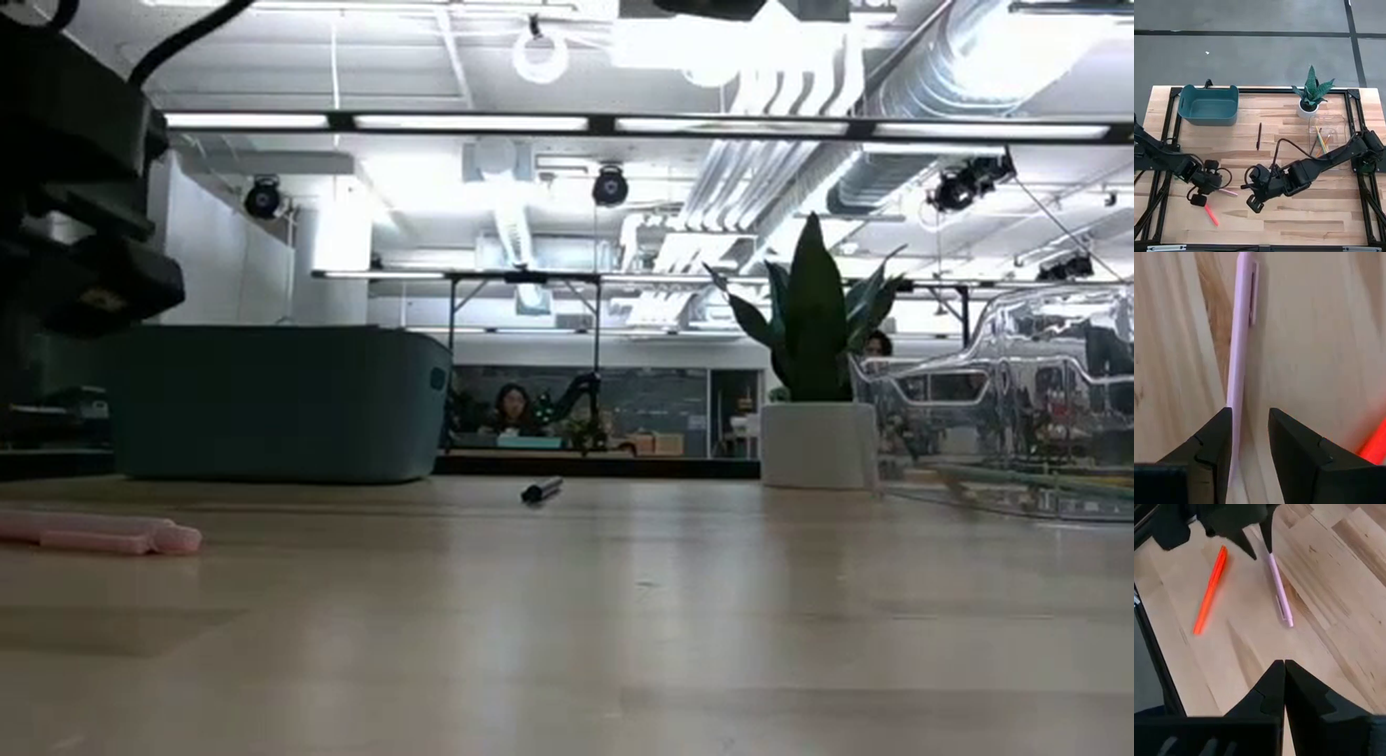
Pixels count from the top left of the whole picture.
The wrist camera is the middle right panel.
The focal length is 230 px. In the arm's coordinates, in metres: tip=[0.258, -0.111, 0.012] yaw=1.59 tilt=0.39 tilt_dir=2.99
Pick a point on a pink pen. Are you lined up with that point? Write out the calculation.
Pink pen: at (1237, 357)
Going straight down, the gripper lands at: (1247, 412)
Error right in the picture ≈ -0.006 m
Error up in the picture ≈ 0.033 m
Picture right, in the arm's axes = (cos(yaw), sin(yaw)) = (cos(1.59), sin(1.59)) = (-0.019, 1.000)
Picture up, in the arm's axes = (-sin(yaw), cos(yaw)) = (-1.000, -0.019)
Move = error right × picture right + error up × picture up = -0.006 × (-0.019, 1.000) + 0.033 × (-1.000, -0.019) = (-0.033, -0.007) m
Goal = tip + move = (0.258, -0.111) + (-0.033, -0.007) = (0.225, -0.118) m
Distance to move = √((-0.033)² + (-0.007)²) = 0.034 m
Lined up (within 0.02 m)? 0.034 ≥ 0.02, so no
